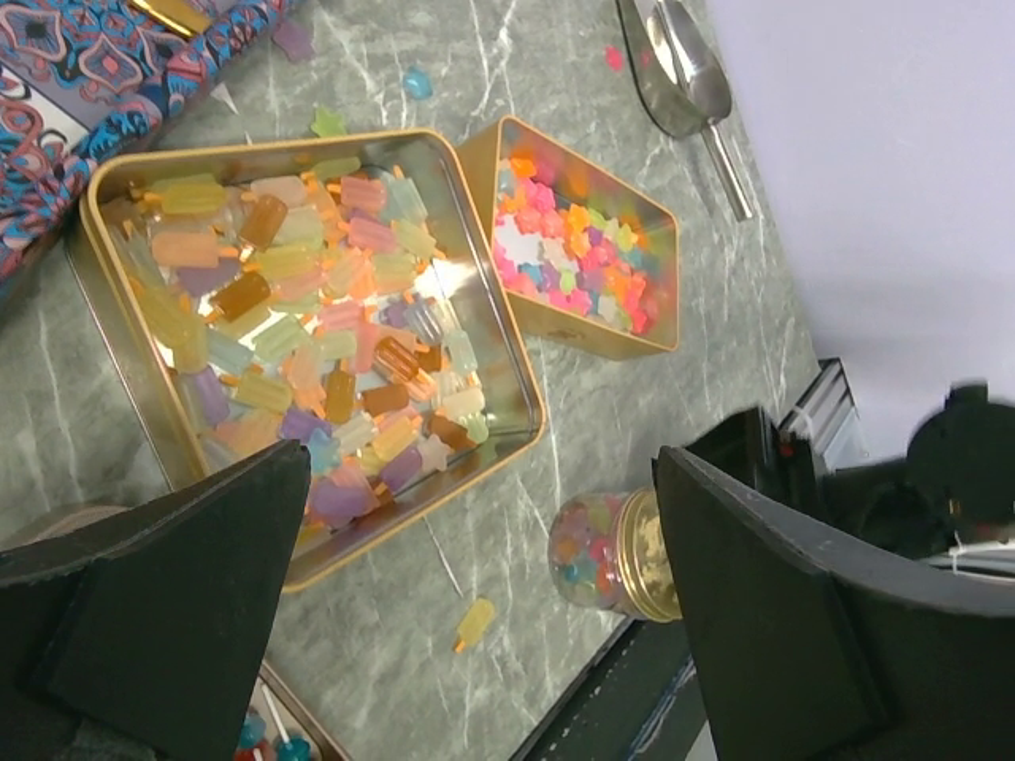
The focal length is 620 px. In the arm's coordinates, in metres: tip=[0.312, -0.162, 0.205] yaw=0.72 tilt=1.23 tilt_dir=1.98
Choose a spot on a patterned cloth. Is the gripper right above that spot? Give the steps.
Patterned cloth: pixel (95, 64)
Spot straight below the gripper: (226, 490)
Offset right in the image ≈ -0.081 m
Offset up in the image ≈ 0.183 m
Image right, in the arm's axes = (cos(yaw), sin(yaw)) = (cos(0.72), sin(0.72)) = (0.752, 0.659)
Image up, in the arm's axes = (-sin(yaw), cos(yaw)) = (-0.659, 0.752)
Move = offset right * image right + offset up * image up = -0.081 * (0.752, 0.659) + 0.183 * (-0.659, 0.752) = (-0.182, 0.084) m
Goal = tip + move = (0.312, -0.162) + (-0.182, 0.084) = (0.130, -0.078) m
Length of the move = sqrt((-0.182)^2 + 0.084^2) = 0.200 m
Lined up (within 0.02 m)? 0.200 >= 0.02, so no
